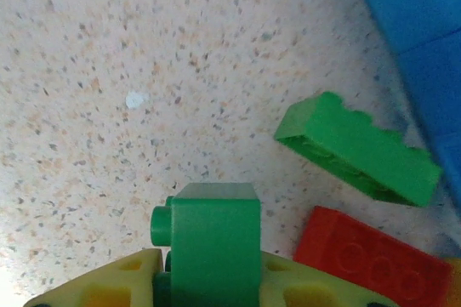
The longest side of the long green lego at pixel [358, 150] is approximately 2.8 inches.
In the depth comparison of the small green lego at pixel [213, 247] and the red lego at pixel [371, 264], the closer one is the small green lego.
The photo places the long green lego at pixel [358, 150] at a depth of 5.3 inches.
